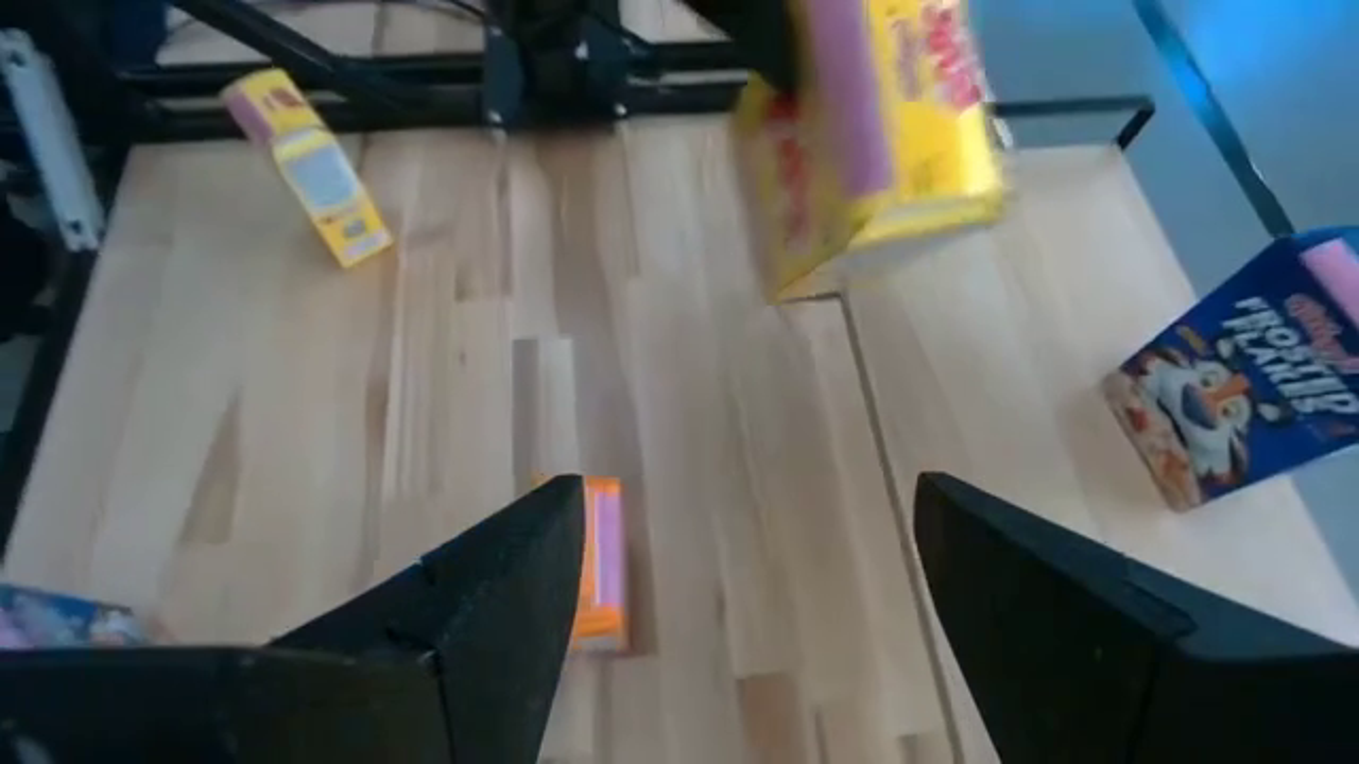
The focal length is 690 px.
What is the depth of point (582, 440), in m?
0.484
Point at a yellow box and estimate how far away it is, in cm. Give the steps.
Position in the image: (270, 109)
Edges: (288, 181), (339, 144)
Apparent span = √((339 - 288)² + (181 - 144)²) = 63 px
Real span ≈ 4.1 cm
Depth = focal length × real span / apparent span = 690 × 4.1 / 63 = 44.9 cm
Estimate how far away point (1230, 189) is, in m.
1.710
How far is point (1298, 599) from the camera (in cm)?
30.8
